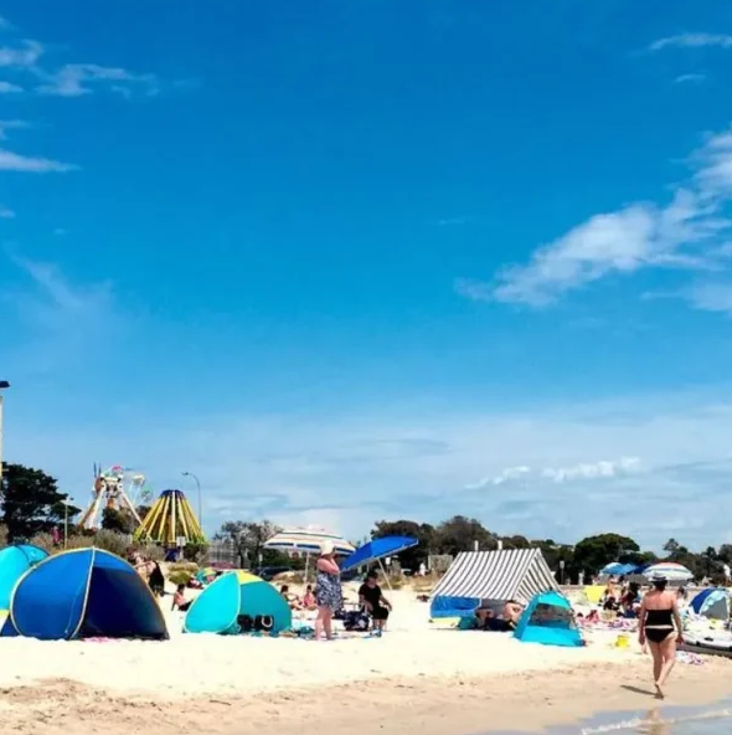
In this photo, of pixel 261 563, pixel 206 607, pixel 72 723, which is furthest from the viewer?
pixel 261 563

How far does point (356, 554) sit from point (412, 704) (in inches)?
724

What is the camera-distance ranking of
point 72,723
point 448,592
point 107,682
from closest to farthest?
point 72,723, point 107,682, point 448,592

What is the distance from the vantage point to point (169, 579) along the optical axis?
136ft

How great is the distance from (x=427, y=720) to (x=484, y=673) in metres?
4.56

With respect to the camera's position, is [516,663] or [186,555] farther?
[186,555]

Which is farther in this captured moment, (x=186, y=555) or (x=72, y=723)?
(x=186, y=555)

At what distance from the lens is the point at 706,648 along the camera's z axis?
81.6 feet

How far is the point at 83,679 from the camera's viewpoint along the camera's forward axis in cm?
1281

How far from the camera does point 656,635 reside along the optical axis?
16610mm

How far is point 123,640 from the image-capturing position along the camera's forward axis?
16.7 m

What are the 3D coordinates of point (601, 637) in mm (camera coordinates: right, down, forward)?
(5533, 6380, 25734)

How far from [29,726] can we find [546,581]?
1875 cm

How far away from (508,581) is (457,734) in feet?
47.6

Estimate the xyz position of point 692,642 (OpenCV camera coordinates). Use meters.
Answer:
(7.64, 6.45, 25.61)

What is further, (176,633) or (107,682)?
(176,633)

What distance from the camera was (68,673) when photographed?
43.0 feet

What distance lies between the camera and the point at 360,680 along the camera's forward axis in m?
15.4

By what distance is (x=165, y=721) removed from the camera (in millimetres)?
11248

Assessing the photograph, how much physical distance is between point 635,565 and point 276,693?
65.6 meters

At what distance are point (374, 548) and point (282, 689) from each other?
17.6 metres

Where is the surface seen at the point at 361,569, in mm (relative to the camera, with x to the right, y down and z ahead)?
(-215, 9747, 52413)

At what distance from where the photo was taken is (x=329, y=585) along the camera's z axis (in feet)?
65.6
